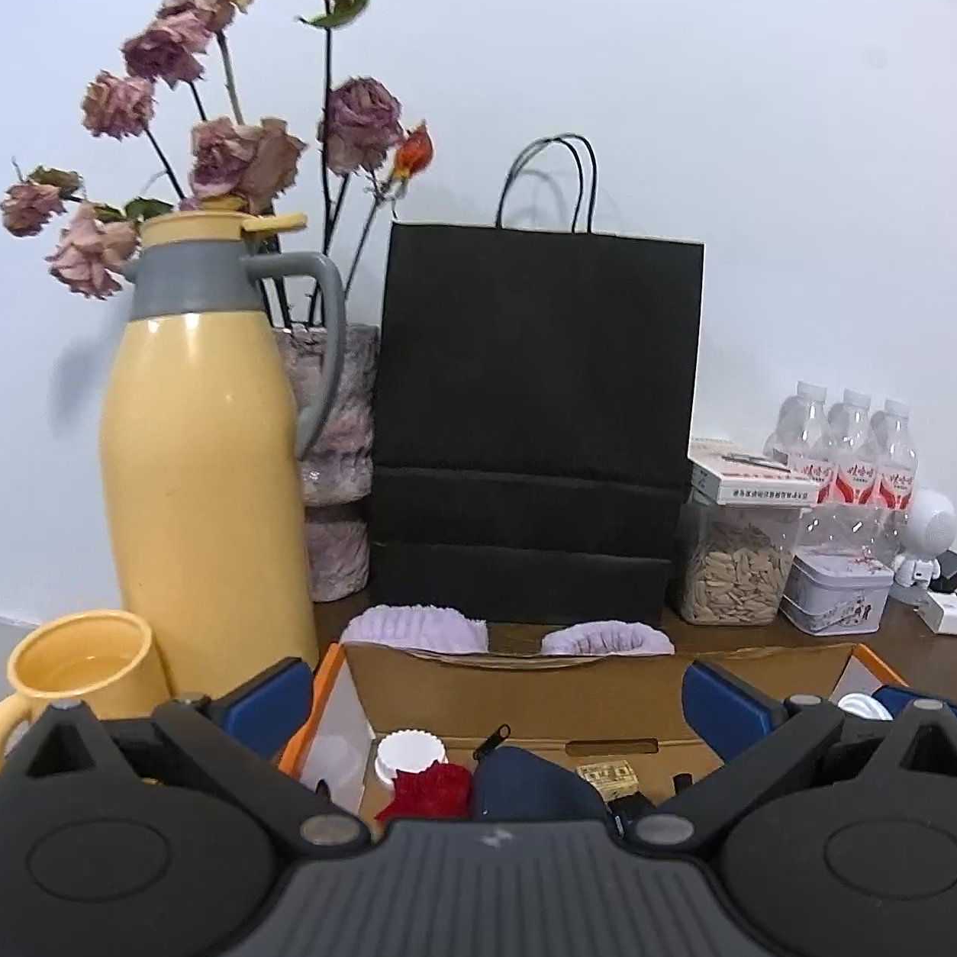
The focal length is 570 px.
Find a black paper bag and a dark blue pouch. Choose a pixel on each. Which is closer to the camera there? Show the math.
Black paper bag: pixel (537, 422), depth ≈ 43.9 cm
Dark blue pouch: pixel (530, 781), depth ≈ 22.9 cm
Comparison: 22.9 < 43.9
Closer to the camera: dark blue pouch
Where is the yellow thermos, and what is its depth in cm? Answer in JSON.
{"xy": [209, 452], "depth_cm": 28.4}
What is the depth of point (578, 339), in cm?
41.7
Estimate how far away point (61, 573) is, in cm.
60.6
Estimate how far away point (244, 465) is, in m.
0.300
